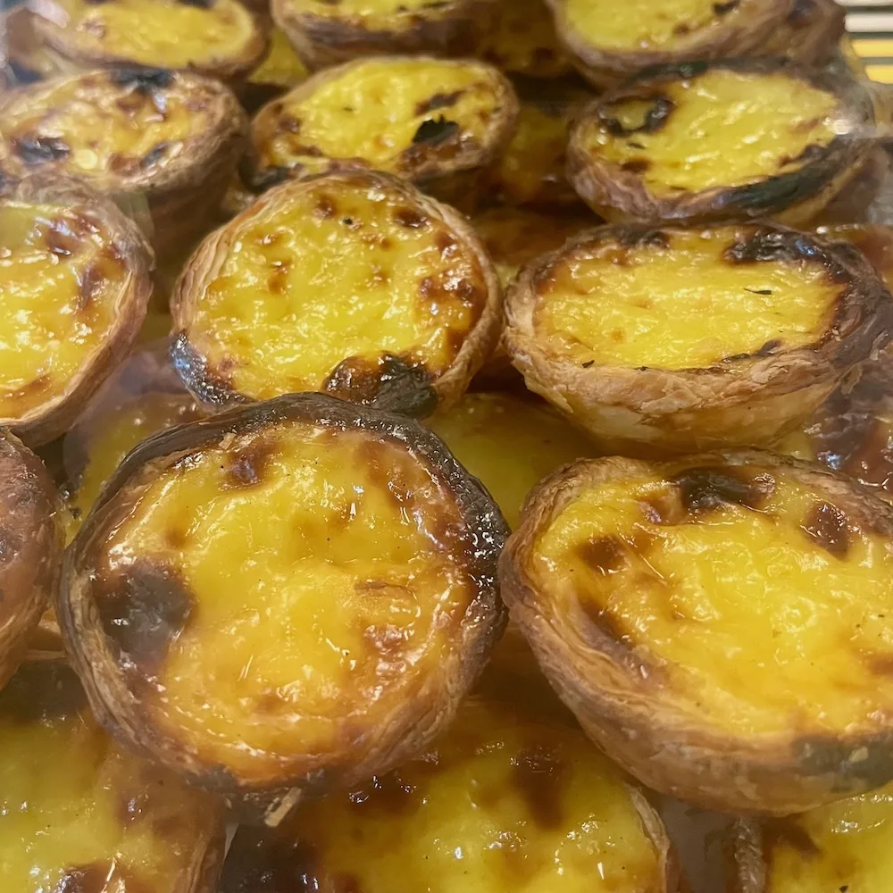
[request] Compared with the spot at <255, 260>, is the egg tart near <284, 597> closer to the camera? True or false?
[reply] True.
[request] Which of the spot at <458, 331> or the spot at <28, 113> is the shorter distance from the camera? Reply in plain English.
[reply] It looks like the spot at <458, 331> is nearer.
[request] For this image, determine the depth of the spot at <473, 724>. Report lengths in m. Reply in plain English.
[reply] I'd estimate 0.251m.
